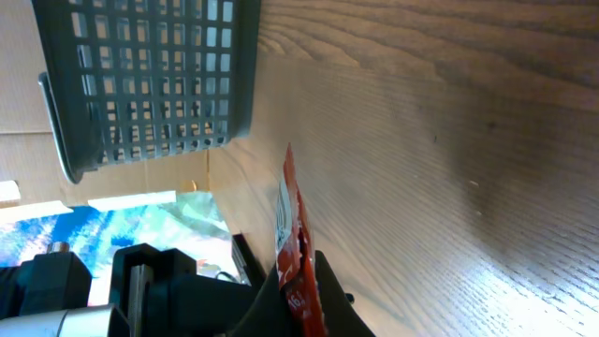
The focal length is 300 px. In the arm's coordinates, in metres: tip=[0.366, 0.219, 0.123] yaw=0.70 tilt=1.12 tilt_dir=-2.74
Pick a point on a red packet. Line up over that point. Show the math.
Red packet: at (294, 247)
Spot straight below the gripper: (530, 216)
Error right in the picture ≈ 0.009 m, ignoring height (the point only appears left of the landing spot because of the viewpoint)
Error up in the picture ≈ 0.016 m, ignoring height (the point only appears below the landing spot because of the viewpoint)
Picture right, in the arm's axes = (cos(yaw), sin(yaw)) = (cos(0.70), sin(0.70)) = (0.765, 0.644)
Picture up, in the arm's axes = (-sin(yaw), cos(yaw)) = (-0.644, 0.765)
Move = error right × picture right + error up × picture up = 0.009 × (0.765, 0.644) + 0.016 × (-0.644, 0.765) = (-0.003, 0.018) m
Target = tip + move = (0.366, 0.219) + (-0.003, 0.018) = (0.363, 0.237) m
Distance to move = √((-0.003)² + 0.018²) = 0.018 m
Lined up to begin with (within 0.02 m)? 0.018 < 0.02, so yes
